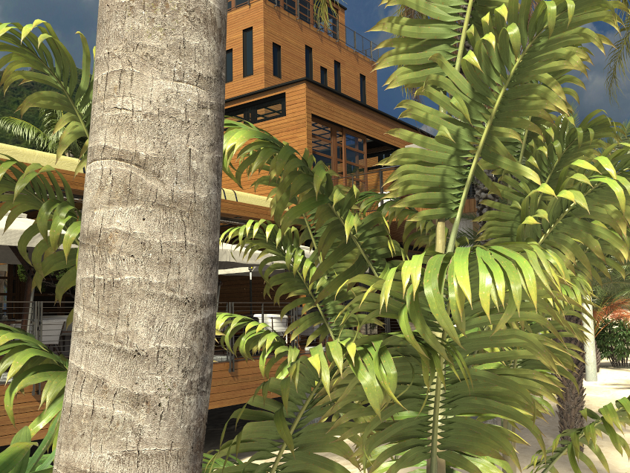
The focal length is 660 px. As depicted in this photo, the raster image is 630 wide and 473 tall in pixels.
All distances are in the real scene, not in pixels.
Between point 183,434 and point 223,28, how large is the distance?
46.6 inches

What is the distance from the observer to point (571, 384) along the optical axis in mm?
11802

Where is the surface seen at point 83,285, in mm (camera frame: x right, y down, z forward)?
(-628, 132, 1776)

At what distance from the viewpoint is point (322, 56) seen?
3356 centimetres

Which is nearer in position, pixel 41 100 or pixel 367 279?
pixel 367 279

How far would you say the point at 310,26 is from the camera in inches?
1297

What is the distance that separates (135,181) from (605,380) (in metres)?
25.1

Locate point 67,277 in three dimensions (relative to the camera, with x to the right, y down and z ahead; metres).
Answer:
(-1.30, 0.22, 3.45)

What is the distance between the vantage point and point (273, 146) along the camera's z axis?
318cm

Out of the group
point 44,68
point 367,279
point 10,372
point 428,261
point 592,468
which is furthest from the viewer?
point 592,468

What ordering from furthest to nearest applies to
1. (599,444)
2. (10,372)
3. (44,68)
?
(599,444)
(44,68)
(10,372)

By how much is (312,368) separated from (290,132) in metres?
15.5

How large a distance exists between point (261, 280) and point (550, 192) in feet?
50.4

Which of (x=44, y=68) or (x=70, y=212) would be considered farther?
(x=44, y=68)

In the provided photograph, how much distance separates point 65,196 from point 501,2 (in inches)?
383

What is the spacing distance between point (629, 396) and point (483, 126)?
256cm

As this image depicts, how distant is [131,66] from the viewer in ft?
5.95

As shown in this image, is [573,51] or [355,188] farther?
[573,51]

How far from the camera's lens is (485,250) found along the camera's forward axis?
2050 mm

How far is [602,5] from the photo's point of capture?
3146mm

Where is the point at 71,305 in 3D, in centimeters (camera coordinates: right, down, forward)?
(-727, 205, 1956)

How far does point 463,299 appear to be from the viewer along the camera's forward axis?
1.95m

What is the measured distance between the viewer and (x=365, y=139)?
20.3 meters
